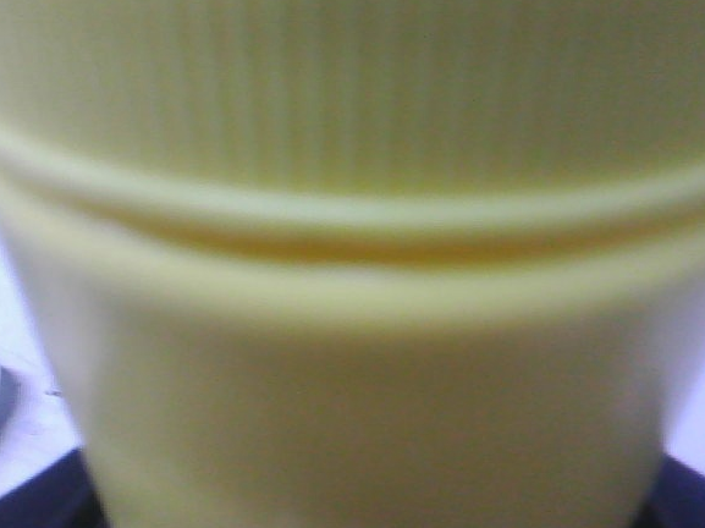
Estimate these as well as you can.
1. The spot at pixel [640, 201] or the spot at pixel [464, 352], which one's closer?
the spot at pixel [464, 352]
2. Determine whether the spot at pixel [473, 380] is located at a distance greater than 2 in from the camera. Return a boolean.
true
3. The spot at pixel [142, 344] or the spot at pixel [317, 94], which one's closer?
the spot at pixel [142, 344]
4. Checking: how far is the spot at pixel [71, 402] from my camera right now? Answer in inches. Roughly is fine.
approximately 3 in
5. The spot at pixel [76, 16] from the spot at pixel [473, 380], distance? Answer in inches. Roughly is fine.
approximately 7 in
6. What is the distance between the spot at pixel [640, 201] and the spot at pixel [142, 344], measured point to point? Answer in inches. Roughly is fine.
approximately 5 in
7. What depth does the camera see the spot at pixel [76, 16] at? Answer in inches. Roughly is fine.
approximately 7 in
